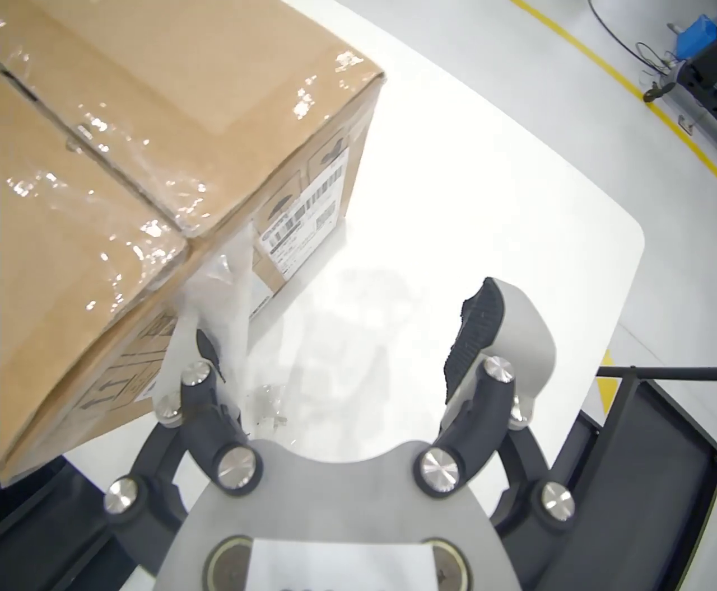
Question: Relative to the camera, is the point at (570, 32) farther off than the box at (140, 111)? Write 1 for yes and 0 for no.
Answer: 1

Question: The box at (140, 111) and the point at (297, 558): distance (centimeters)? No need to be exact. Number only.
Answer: 16

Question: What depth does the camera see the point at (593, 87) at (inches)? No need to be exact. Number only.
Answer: 50

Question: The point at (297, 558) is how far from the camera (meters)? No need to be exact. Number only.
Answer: 0.04

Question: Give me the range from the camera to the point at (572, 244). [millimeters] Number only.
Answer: 307

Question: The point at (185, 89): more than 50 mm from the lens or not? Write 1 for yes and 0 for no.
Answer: 1

